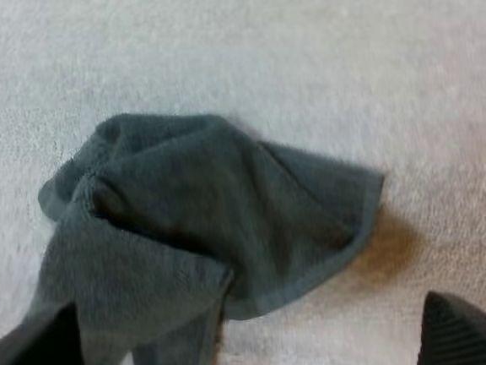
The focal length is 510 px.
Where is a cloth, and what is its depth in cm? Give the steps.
Location: (191, 221)
Endpoints: (92, 137), (258, 315)
Apparent size = √((258 − 92)² + (315 − 137)²) = 243 px
Real size ≈ 17.5 cm
Distance = focal length × real size / apparent size = 510 × 17.5 / 243 = 36.7 cm
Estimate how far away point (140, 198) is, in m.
0.337
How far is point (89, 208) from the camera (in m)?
0.319
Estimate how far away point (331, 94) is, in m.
0.362
